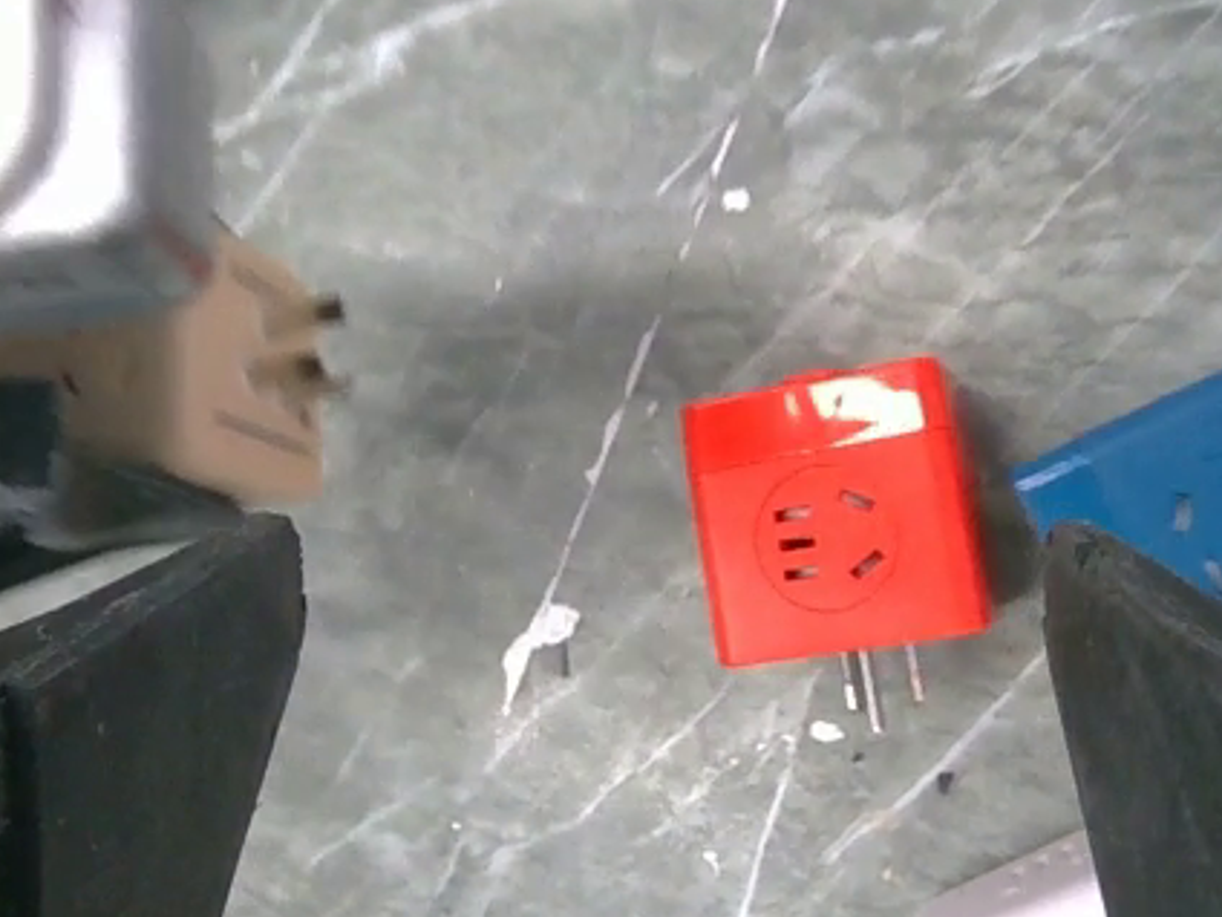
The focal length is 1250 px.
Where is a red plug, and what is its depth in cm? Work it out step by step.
Pixel: (822, 457)
Opposite edges: (705, 572), (976, 530)
Size in the image = √((976 − 705)² + (572 − 530)²) = 274 px
Actual size ≈ 5.9 cm
Depth = focal length × actual size / size in the image = 1250 × 5.9 / 274 = 26.9 cm
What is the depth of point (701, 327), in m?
0.341
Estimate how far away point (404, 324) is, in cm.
36.7
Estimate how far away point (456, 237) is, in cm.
36.5
